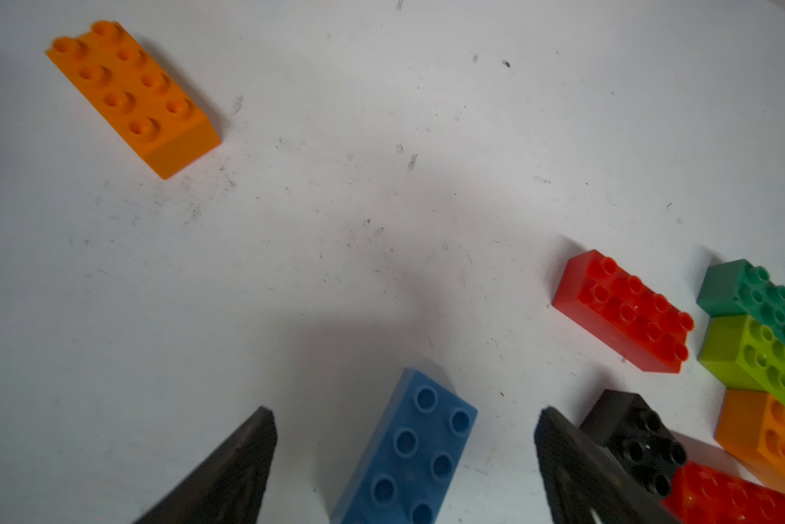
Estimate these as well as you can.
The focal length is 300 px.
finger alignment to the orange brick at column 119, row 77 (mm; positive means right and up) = [-124, +93]
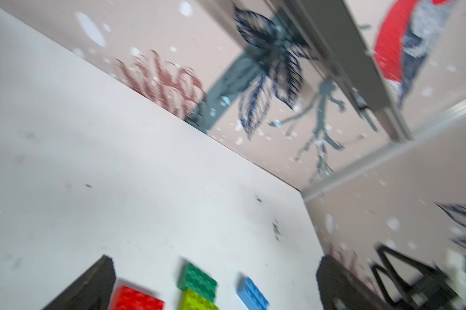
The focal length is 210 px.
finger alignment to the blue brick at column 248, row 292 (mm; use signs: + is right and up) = [+62, -310]
